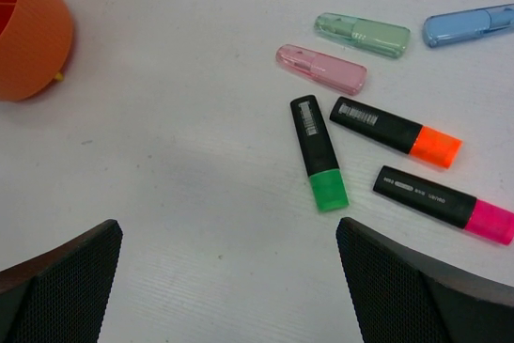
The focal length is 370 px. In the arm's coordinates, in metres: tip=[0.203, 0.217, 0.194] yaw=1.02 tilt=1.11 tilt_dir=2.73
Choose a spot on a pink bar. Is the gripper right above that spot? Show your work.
Pink bar: pixel (494, 223)
Where the gripper would land: (287, 241)
Gap right in the picture ~ 0.157 m
Gap up in the picture ~ 0.010 m
Picture right, in the arm's axes = (cos(yaw), sin(yaw)) = (cos(1.02), sin(1.02)) = (0.523, 0.852)
Picture up, in the arm's axes = (-sin(yaw), cos(yaw)) = (-0.852, 0.523)
Move = gap right * picture right + gap up * picture up = 0.157 * (0.523, 0.852) + 0.010 * (-0.852, 0.523) = (0.074, 0.139) m
Goal = tip + move = (0.203, 0.217) + (0.074, 0.139) = (0.277, 0.356) m
Distance to move = sqrt(0.074**2 + 0.139**2) = 0.157 m
Lined up (within 0.02 m)? 0.157 >= 0.02, so no
